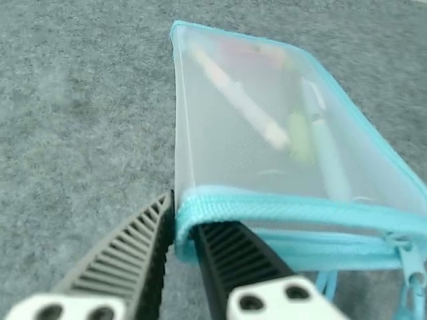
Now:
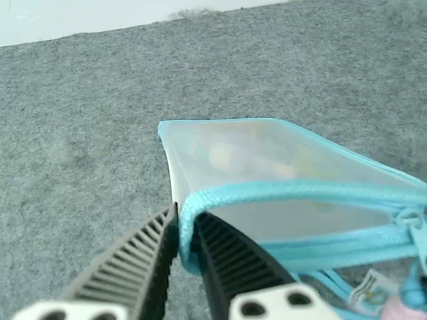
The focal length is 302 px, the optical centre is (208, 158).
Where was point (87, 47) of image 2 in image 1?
out of view
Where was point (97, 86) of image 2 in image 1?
[124, 17]
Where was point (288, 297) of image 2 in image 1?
on the gripper
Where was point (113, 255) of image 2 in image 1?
on the gripper
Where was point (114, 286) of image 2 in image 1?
on the gripper
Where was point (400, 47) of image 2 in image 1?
out of view
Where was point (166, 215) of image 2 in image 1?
on the gripper
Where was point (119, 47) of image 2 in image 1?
out of view
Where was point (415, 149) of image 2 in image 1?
out of view
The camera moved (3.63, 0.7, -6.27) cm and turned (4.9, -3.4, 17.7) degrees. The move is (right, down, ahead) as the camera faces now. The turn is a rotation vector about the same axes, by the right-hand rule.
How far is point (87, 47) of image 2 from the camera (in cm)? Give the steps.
Match in image 1: out of view, so can't triangulate
Depth ≈ 34.6 cm
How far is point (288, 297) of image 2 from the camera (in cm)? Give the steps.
Match in image 1: it moves with the camera, so can't triangulate
Depth ≈ 7.4 cm
